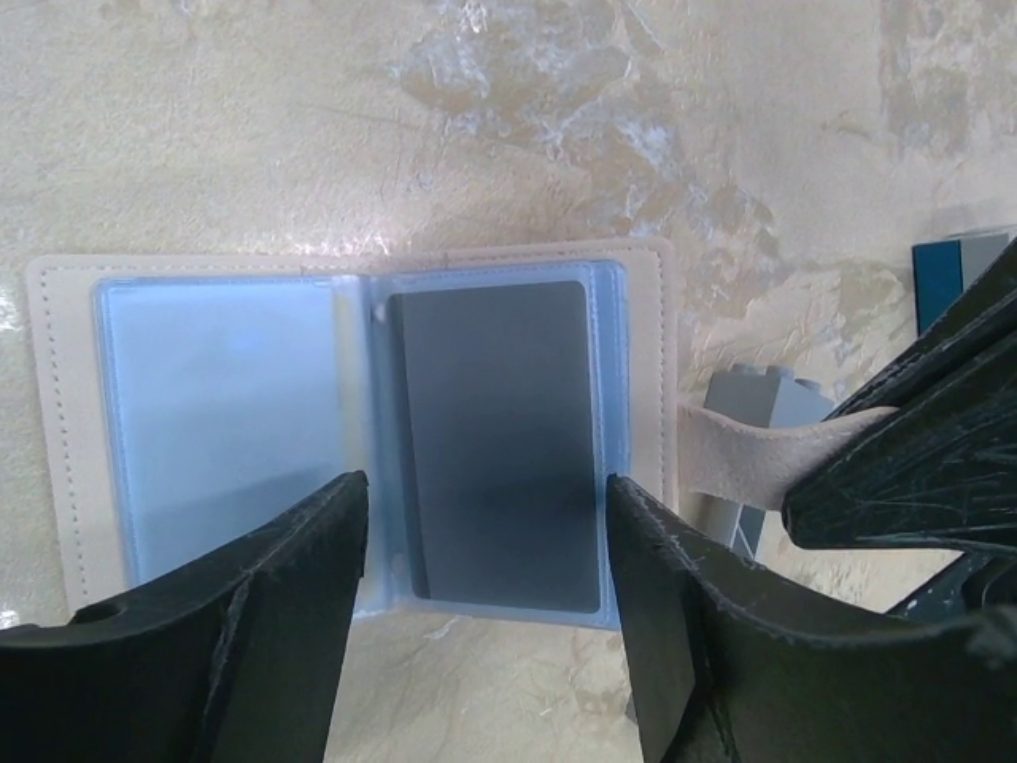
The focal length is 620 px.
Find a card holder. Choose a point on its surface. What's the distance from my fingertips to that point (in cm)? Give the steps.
Where the fingertips would meet: at (484, 489), depth ≈ 14.8 cm
Card holder: at (471, 388), depth ≈ 15.9 cm
Ahead = object depth − fingertip depth = 15.9 − 14.8 = 1.1 cm
Right of the fingertips ≈ -0.4 cm
Down from the fingertips ≈ -2.4 cm
Distance = √(ahead² + right² + down²) = √(1.1² + (-0.4)² + (-2.4)²) = 2.7 cm
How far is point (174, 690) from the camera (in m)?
0.06
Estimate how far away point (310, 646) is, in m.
0.11
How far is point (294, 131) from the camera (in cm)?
16.0
